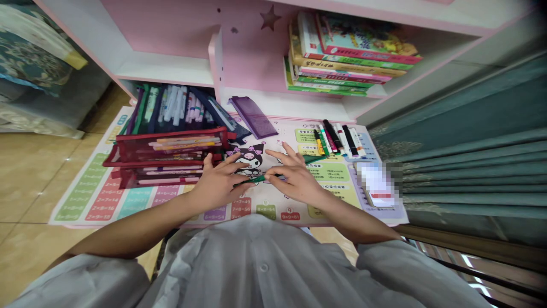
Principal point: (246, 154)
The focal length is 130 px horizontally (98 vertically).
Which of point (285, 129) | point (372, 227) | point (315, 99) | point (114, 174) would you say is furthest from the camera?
point (315, 99)

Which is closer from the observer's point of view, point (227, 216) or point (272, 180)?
point (272, 180)

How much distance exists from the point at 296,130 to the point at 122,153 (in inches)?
18.06

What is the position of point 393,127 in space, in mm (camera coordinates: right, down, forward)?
(859, -209, 775)

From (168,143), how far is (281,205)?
12.64 inches

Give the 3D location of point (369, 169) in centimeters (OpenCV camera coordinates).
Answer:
(35.9, 6.1, 38.8)

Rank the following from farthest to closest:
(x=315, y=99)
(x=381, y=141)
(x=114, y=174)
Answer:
(x=381, y=141) > (x=315, y=99) > (x=114, y=174)

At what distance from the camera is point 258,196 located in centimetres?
32.9

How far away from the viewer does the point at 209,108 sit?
0.37 meters

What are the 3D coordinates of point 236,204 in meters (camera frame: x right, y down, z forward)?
(-0.024, 0.160, 0.314)

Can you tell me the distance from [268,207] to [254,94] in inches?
19.48

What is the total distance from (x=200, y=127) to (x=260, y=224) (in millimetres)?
346

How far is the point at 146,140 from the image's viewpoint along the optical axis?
0.970 feet

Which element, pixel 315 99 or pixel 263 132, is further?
pixel 315 99

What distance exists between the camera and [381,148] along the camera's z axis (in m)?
0.95

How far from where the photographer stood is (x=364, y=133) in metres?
0.47

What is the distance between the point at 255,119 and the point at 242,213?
0.35 m

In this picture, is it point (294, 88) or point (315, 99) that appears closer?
point (294, 88)

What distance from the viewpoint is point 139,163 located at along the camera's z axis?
0.28 metres

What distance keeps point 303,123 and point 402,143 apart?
0.90m

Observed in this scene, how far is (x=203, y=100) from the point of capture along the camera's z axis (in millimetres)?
363

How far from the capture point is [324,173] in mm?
380

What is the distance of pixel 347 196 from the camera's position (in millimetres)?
358
